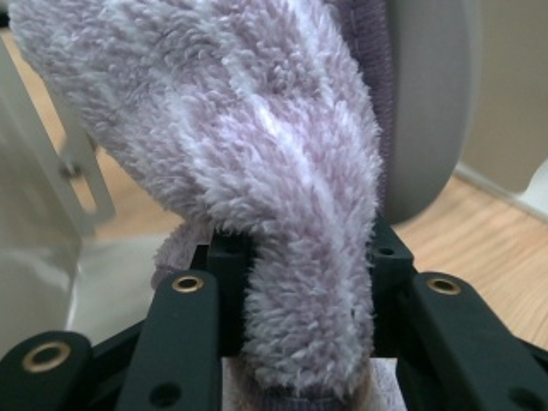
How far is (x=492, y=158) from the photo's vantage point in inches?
10.30

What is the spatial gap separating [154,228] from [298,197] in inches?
5.93

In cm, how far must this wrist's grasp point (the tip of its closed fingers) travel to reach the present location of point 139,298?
10.1

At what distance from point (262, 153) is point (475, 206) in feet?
0.664

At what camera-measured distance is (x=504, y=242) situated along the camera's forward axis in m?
0.216

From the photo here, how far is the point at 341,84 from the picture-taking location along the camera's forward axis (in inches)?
3.12

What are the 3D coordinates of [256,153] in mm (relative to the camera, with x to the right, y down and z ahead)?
(-4, -10, 74)

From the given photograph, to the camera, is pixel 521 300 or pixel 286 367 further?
pixel 521 300

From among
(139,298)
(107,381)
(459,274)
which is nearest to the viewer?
(107,381)

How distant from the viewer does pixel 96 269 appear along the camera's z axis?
185mm

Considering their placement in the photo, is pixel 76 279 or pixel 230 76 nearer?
pixel 230 76

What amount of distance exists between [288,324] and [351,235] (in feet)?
0.070

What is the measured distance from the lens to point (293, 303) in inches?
2.83

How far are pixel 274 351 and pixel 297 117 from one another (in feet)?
0.154

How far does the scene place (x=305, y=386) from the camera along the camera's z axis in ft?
0.230

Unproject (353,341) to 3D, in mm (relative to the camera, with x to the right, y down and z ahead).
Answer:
(15, 26, 72)

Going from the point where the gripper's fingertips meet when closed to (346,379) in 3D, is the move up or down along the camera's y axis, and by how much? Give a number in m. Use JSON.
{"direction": "down", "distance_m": 0.026}

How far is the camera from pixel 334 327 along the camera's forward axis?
2.79 inches

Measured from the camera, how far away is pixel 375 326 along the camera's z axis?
0.259 ft

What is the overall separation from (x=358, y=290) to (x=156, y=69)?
0.204ft

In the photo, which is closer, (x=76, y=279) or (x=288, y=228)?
(x=288, y=228)

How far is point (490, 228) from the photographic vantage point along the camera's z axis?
0.727 ft

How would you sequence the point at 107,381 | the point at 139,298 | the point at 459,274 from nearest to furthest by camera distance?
the point at 107,381, the point at 139,298, the point at 459,274

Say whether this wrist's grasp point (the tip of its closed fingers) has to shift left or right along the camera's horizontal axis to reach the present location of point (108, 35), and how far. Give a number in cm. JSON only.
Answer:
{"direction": "left", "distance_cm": 3.9}

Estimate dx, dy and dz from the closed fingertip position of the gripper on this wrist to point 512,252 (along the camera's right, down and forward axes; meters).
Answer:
(0.128, 0.019, 0.098)

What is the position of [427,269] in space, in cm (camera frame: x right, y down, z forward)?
(8.1, 3.4, 20.0)

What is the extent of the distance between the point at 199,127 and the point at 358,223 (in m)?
0.038
